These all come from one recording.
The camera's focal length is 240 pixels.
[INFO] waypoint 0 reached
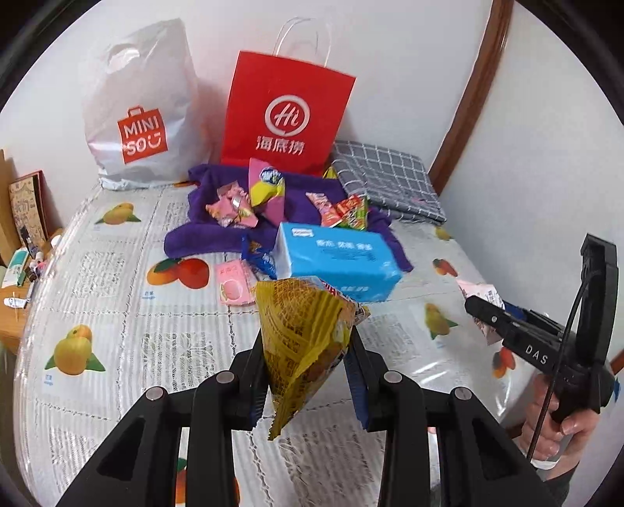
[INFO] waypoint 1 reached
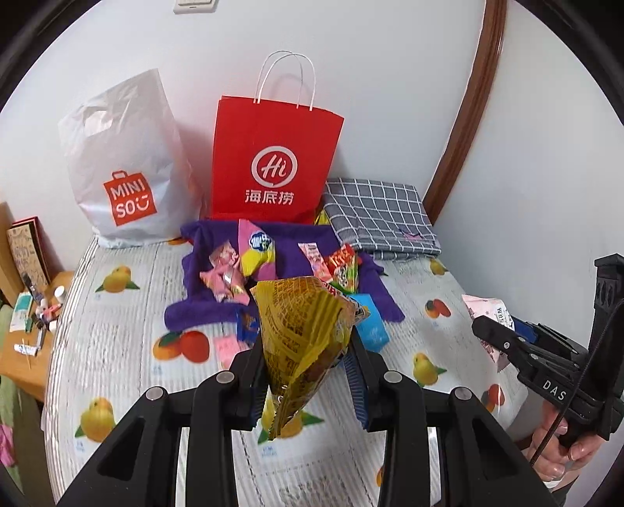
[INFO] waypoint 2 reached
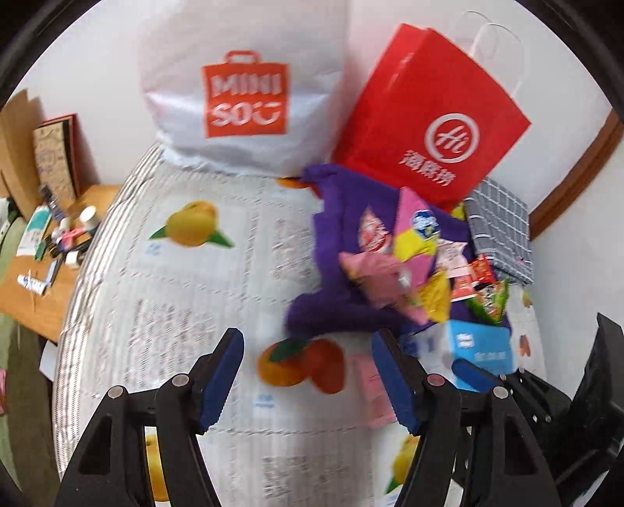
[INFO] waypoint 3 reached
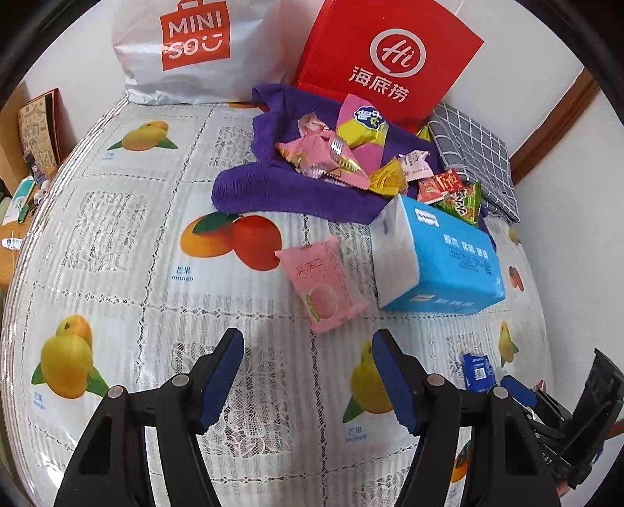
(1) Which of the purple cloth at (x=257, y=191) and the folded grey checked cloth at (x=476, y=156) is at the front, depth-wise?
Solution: purple cloth
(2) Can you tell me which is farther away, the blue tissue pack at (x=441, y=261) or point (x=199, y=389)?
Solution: blue tissue pack at (x=441, y=261)
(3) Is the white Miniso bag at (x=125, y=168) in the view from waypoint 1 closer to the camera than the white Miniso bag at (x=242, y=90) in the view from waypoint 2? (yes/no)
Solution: No
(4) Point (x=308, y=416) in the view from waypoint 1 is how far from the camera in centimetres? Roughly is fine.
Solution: 26
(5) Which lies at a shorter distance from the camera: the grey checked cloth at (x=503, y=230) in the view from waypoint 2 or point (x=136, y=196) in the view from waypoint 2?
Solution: point (x=136, y=196) in the view from waypoint 2
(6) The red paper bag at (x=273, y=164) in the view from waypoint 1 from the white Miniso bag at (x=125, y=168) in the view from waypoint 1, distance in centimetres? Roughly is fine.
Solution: 26
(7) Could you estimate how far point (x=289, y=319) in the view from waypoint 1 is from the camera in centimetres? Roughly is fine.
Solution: 8
